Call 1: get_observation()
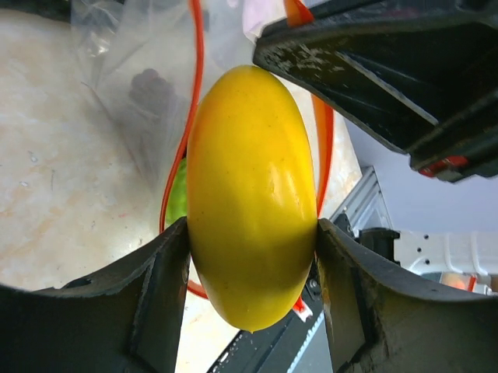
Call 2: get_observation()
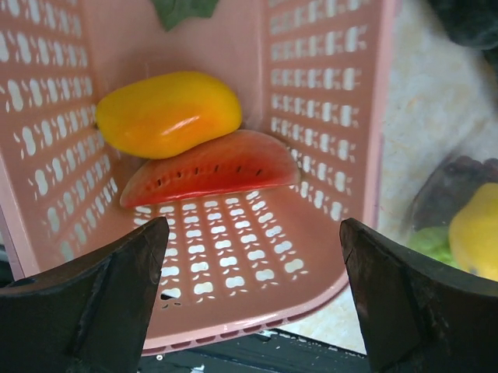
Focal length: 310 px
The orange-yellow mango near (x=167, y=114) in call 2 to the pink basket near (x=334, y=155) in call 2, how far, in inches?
5.4 inches
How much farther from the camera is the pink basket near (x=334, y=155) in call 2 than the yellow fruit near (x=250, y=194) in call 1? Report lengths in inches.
4.0 inches
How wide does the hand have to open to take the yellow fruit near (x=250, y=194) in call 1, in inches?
2.0 inches
